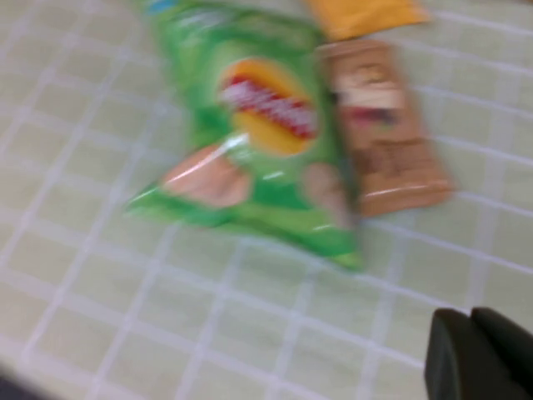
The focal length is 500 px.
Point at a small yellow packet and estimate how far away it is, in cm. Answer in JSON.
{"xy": [345, 18], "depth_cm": 38.3}
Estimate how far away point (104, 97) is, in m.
0.380
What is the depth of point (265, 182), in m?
0.285
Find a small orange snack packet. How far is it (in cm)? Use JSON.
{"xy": [400, 174], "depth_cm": 32.7}
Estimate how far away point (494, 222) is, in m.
0.329
